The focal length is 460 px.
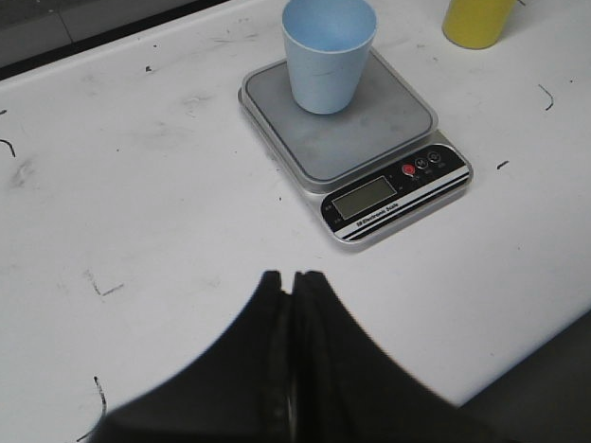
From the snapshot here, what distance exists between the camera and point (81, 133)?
450 millimetres

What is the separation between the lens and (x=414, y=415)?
6.3 centimetres

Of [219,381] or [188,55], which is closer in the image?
[219,381]

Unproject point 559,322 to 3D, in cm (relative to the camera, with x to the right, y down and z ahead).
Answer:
(20.6, 7.8, 36.8)

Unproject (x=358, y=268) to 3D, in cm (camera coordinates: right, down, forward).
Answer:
(5.2, 3.9, 38.6)

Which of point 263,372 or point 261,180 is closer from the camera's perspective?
point 263,372

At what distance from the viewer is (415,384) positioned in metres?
0.072

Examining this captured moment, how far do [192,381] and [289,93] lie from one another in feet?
1.259

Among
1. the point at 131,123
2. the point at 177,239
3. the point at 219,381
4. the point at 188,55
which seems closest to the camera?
the point at 219,381

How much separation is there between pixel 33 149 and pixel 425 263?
14.72 inches

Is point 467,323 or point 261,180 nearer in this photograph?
point 467,323

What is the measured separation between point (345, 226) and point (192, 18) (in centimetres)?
32.6

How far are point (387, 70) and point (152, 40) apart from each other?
0.264 metres

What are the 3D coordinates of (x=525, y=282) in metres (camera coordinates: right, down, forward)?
(0.187, 0.050, 0.383)

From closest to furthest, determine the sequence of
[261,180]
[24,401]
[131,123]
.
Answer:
[24,401] → [261,180] → [131,123]

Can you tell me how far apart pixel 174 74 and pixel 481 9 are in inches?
12.90

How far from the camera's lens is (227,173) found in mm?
430

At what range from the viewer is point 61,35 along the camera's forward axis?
0.488 m

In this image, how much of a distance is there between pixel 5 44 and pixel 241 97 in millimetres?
246

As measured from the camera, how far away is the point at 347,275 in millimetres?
383

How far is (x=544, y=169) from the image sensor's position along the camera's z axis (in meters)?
0.438

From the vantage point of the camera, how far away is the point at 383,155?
399 mm

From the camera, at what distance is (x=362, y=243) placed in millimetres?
379
